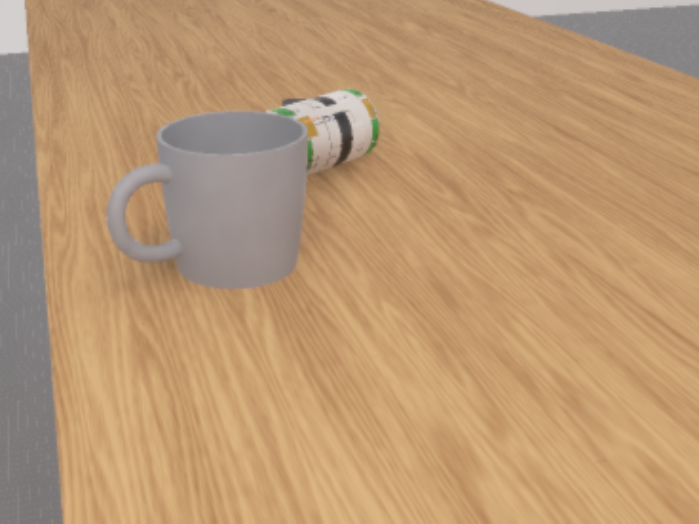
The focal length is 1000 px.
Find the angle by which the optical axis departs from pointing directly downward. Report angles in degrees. 65
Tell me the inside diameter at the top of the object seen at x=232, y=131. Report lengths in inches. 3.2
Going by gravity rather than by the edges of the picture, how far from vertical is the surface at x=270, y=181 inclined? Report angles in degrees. 3
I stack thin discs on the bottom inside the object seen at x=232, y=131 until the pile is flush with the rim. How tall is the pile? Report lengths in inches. 3.1
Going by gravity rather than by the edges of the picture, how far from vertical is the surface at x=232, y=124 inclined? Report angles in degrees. 1
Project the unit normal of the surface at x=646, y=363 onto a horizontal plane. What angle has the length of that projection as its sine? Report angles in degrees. 0
